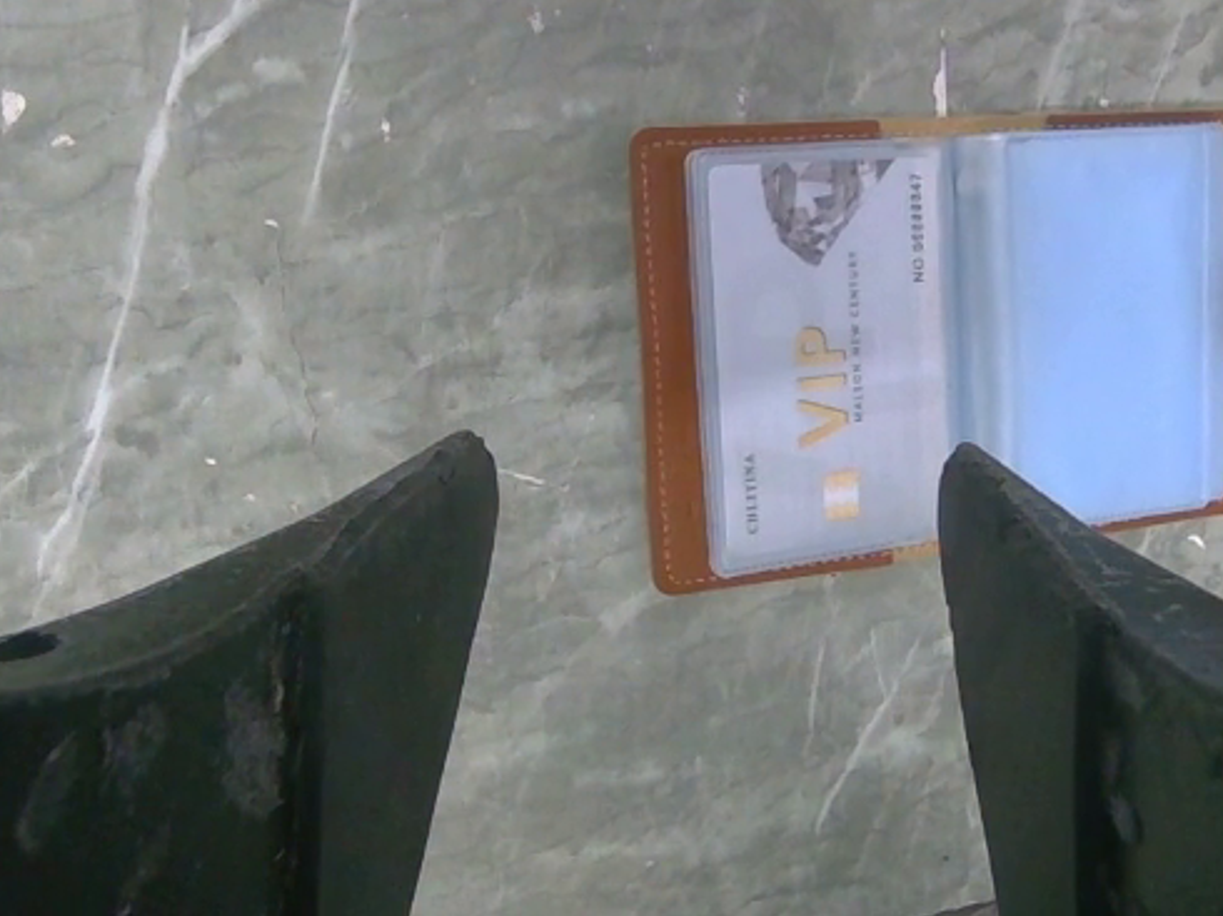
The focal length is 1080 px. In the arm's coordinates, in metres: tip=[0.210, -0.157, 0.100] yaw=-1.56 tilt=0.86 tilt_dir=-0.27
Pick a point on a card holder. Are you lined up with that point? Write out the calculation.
Card holder: at (934, 283)
Going straight down, the gripper lands at: (604, 377)
Offset right in the image ≈ 0.074 m
Offset up in the image ≈ 0.020 m
Image right, in the arm's axes = (cos(yaw), sin(yaw)) = (cos(-1.56), sin(-1.56)) = (0.011, -1.000)
Image up, in the arm's axes = (-sin(yaw), cos(yaw)) = (1.000, 0.011)
Move = offset right * image right + offset up * image up = 0.074 * (0.011, -1.000) + 0.020 * (1.000, 0.011) = (0.021, -0.074) m
Goal = tip + move = (0.210, -0.157) + (0.021, -0.074) = (0.231, -0.231) m
Distance to move = sqrt(0.021^2 + (-0.074)^2) = 0.077 m
Lined up (within 0.02 m)? 0.077 >= 0.02, so no
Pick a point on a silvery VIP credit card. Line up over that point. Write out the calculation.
Silvery VIP credit card: at (817, 215)
Going straight down, the gripper lands at: (604, 377)
Offset right in the image ≈ 0.045 m
Offset up in the image ≈ 0.036 m
Image right, in the arm's axes = (cos(yaw), sin(yaw)) = (cos(-1.56), sin(-1.56)) = (0.011, -1.000)
Image up, in the arm's axes = (-sin(yaw), cos(yaw)) = (1.000, 0.011)
Move = offset right * image right + offset up * image up = 0.045 * (0.011, -1.000) + 0.036 * (1.000, 0.011) = (0.036, -0.045) m
Goal = tip + move = (0.210, -0.157) + (0.036, -0.045) = (0.246, -0.202) m
Distance to move = sqrt(0.036^2 + (-0.045)^2) = 0.058 m
Lined up to begin with (within 0.02 m)? 0.058 >= 0.02, so no
